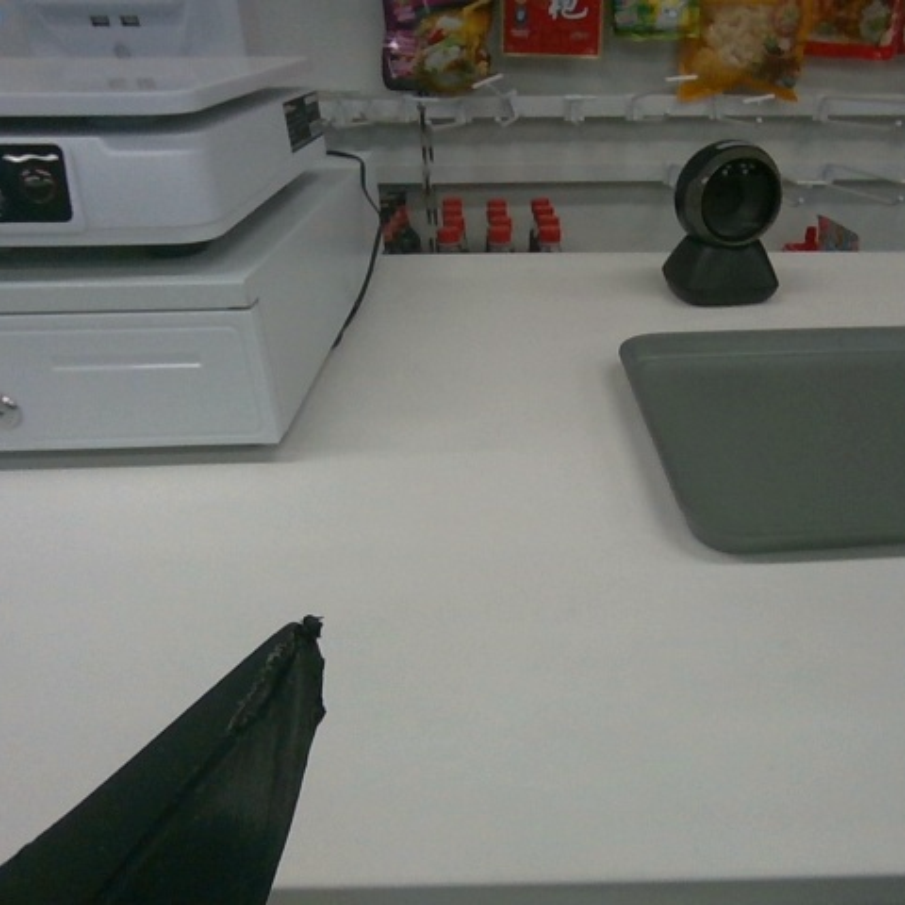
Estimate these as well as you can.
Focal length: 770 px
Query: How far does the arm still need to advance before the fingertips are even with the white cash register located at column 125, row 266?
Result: Still 34.3 centimetres.
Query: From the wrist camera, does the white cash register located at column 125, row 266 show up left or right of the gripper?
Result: Left, I think.
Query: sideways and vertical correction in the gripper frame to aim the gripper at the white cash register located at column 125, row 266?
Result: Go 24.3 centimetres to the left and 4.9 centimetres down.
